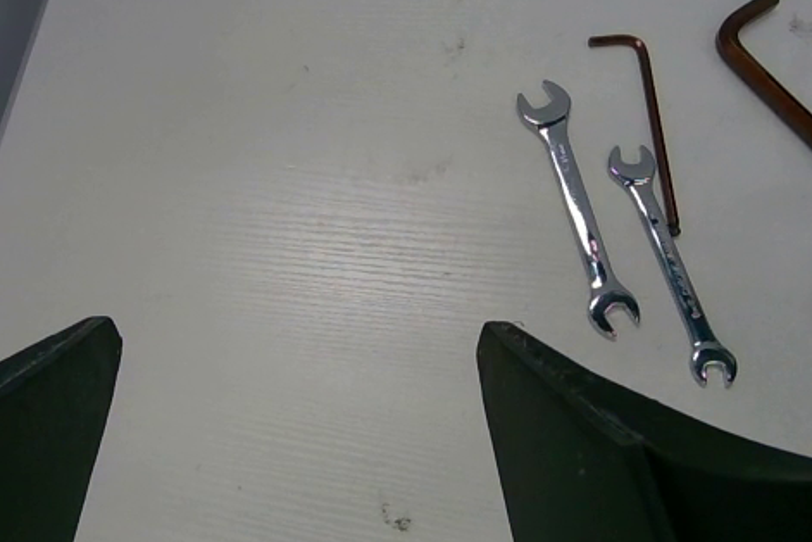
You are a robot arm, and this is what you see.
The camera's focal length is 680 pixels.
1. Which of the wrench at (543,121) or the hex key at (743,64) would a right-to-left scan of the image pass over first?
the hex key
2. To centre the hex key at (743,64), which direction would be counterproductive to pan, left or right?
left
